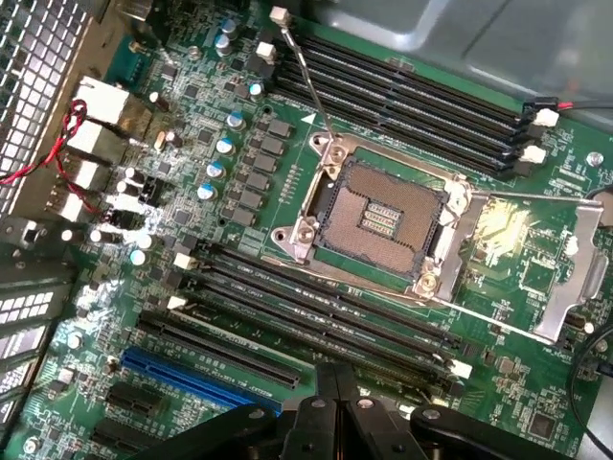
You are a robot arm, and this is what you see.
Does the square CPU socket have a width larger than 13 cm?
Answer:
no
